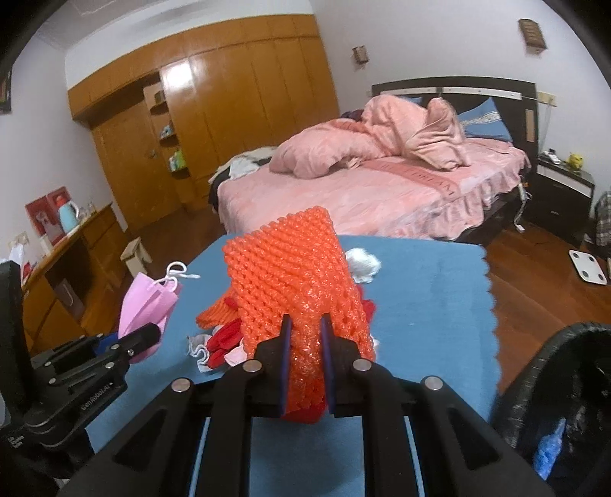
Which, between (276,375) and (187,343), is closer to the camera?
(276,375)

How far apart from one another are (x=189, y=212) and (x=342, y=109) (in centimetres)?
272.2

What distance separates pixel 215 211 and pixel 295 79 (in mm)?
2305

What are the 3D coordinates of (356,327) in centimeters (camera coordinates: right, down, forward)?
(2.5, 3.2, 11.0)

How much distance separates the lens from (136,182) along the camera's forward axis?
8.845 feet

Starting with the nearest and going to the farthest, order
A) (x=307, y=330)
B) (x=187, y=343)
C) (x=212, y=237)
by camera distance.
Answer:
1. (x=307, y=330)
2. (x=187, y=343)
3. (x=212, y=237)

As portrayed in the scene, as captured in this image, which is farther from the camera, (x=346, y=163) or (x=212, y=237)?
(x=212, y=237)

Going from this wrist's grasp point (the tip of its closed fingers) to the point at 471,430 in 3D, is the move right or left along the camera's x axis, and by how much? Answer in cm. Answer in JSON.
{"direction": "right", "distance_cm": 4.5}

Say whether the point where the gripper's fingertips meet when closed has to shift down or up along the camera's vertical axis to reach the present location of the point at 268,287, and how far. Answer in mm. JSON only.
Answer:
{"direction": "up", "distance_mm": 20}

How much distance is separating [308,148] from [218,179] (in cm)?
87.1

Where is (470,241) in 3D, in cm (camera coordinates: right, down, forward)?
(71.7, -8.9, 84.0)

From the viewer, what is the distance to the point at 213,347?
0.230m

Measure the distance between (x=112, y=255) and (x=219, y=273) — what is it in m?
1.836

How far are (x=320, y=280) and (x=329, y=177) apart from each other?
91.2 cm

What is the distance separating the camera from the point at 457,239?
0.757 metres

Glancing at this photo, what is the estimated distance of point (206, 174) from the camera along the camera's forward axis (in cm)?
271.5

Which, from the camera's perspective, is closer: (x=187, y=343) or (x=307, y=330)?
(x=307, y=330)

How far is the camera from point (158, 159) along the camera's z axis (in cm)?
271.1

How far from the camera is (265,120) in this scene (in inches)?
107.25

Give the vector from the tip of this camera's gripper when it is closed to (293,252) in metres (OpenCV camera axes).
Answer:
(-0.009, -0.042, 0.023)

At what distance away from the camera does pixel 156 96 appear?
201.6cm

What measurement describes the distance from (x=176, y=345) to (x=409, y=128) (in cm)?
119.5

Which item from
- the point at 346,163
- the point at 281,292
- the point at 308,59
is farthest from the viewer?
the point at 308,59

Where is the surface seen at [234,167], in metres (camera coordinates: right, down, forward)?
(-0.502, -0.659, 1.507)

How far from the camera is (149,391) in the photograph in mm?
239

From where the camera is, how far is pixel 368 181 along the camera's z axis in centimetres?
83.9

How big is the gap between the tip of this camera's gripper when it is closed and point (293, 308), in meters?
0.018
